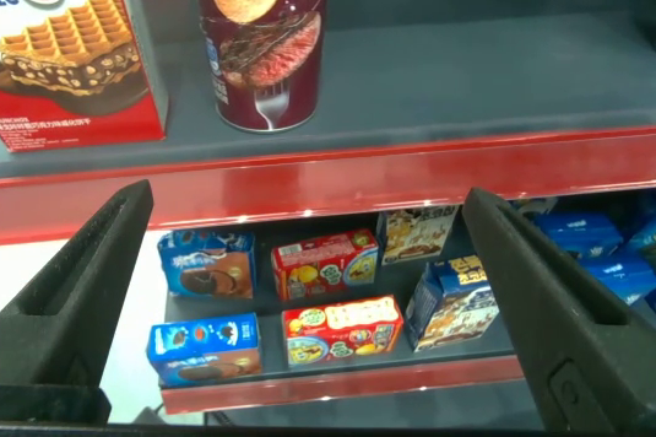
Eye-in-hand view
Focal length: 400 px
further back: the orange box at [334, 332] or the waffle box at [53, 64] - the orange box
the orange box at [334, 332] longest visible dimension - 139 mm
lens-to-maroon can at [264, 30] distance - 193 mm
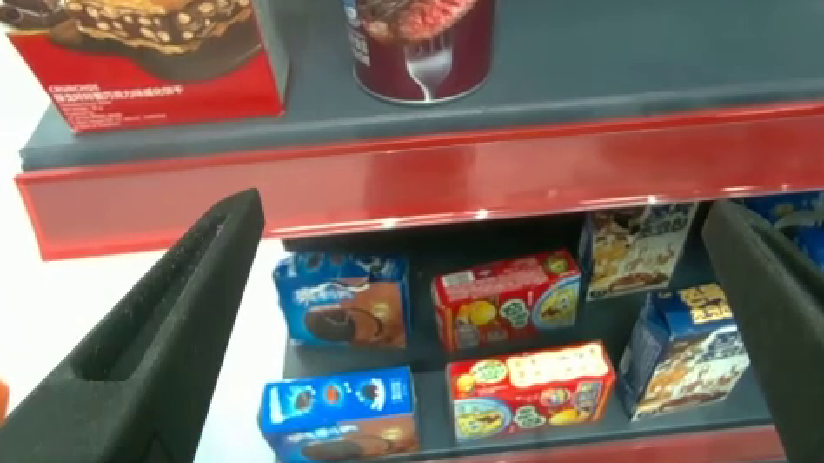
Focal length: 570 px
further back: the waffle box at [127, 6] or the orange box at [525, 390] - the orange box
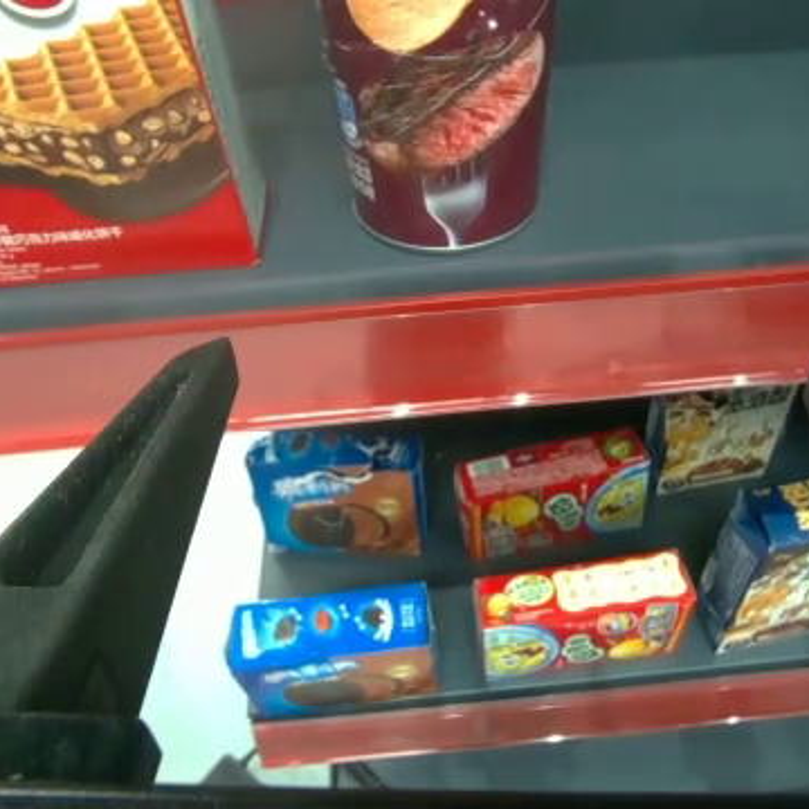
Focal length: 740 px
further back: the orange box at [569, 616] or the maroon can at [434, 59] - the orange box
